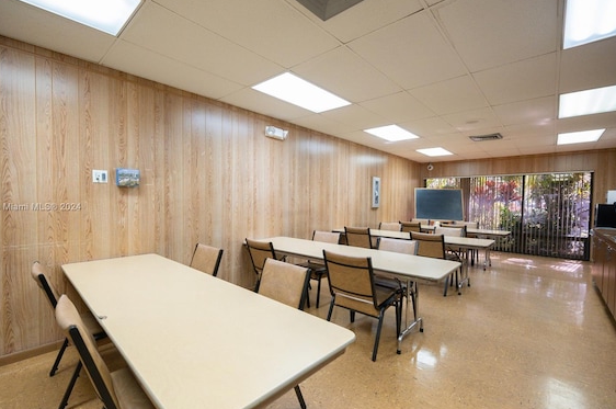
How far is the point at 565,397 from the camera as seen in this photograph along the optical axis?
1.99 meters

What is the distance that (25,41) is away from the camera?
2060mm

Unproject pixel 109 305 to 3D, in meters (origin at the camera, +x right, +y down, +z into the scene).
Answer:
(-1.09, 0.55, 1.48)

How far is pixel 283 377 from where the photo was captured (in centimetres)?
93

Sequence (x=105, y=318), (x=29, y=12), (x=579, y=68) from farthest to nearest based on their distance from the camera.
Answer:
1. (x=579, y=68)
2. (x=29, y=12)
3. (x=105, y=318)

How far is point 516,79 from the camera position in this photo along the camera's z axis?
2.85 metres

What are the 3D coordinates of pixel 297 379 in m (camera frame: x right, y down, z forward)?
(-0.04, 0.60, 0.96)

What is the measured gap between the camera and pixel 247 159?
3786 mm

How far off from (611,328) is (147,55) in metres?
5.19

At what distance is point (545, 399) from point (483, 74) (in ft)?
8.58

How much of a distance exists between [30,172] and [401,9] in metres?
2.95

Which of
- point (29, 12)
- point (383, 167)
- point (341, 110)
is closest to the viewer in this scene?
point (29, 12)

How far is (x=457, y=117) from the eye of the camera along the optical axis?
413 centimetres

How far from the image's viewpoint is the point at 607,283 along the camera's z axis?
3.52 m

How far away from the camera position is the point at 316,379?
6.77 feet

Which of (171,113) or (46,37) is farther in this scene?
(171,113)

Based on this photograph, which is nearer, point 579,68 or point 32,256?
point 32,256

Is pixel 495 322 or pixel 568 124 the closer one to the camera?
pixel 495 322

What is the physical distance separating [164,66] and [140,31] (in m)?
0.54

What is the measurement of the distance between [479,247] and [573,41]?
272 cm

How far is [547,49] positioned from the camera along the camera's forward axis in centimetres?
231

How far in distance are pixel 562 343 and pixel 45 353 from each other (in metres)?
4.56

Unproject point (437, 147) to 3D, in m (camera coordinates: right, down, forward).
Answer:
(2.77, -1.22, 6.31)
